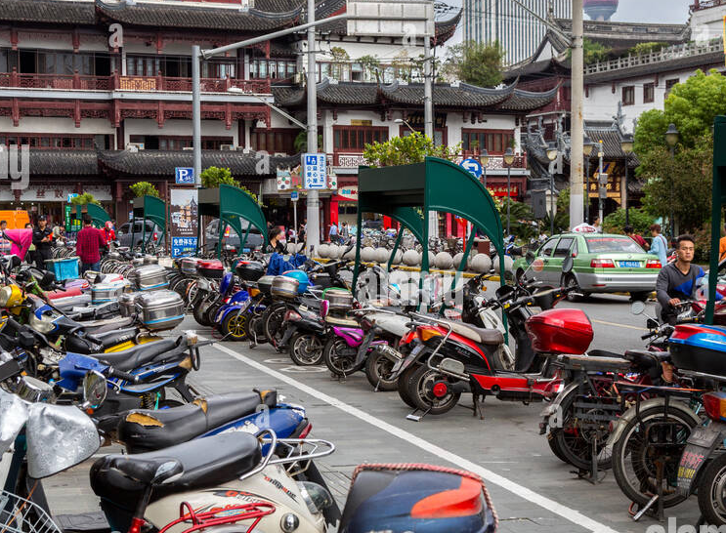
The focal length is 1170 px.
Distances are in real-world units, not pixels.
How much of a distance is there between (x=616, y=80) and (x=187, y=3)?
81.4 ft

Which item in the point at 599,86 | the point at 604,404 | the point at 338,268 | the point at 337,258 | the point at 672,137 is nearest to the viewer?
the point at 604,404

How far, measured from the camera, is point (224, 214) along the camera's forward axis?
22.8 metres

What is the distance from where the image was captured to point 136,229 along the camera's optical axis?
47.3 m

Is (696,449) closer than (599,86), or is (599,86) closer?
(696,449)

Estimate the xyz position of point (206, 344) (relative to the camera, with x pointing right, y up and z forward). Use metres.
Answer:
(-2.28, -1.14, 17.18)

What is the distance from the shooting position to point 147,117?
56315mm

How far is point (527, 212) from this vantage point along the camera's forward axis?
50.5m

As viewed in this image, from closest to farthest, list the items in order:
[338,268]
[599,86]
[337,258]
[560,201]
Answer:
[338,268], [337,258], [560,201], [599,86]

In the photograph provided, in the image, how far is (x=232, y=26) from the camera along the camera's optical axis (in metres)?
56.2

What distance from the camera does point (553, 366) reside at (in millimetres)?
10846

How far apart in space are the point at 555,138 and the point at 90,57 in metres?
25.0

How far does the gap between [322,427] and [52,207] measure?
155 feet

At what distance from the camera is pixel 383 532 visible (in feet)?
12.4

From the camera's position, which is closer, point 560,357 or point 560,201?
point 560,357

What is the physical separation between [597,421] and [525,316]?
132 inches

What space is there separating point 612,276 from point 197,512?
20.6 meters

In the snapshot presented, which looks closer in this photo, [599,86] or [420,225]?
[420,225]

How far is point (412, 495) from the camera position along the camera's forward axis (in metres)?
3.85

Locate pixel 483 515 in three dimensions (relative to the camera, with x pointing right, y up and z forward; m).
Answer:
(0.41, -0.84, 3.90)

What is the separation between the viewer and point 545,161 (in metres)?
62.2

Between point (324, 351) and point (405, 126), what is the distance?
4696 cm

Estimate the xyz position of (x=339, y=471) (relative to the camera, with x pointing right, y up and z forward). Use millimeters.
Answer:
(-171, -1499, 8487)
